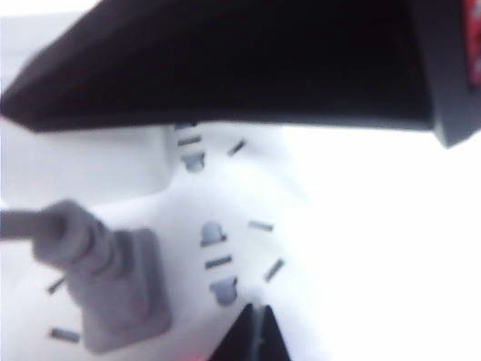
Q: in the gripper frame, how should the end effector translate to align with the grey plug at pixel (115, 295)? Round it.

0.03 meters to the left, then 0.00 meters up

